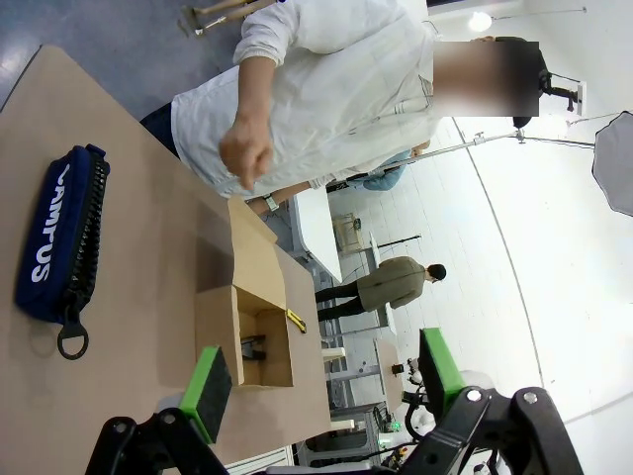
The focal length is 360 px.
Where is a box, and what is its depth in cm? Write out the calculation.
Position in the image: (255, 311)
Opposite edges: (247, 206), (247, 386)
Size in pixels = 386 - 206 = 180 px
Actual size ≈ 39.7 cm
Distance from the camera = focal length × actual size / size in pixels = 360 × 39.7 / 180 = 79.4 cm
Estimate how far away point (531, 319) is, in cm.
368.5
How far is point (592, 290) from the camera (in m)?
3.44
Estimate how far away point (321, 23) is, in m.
0.59
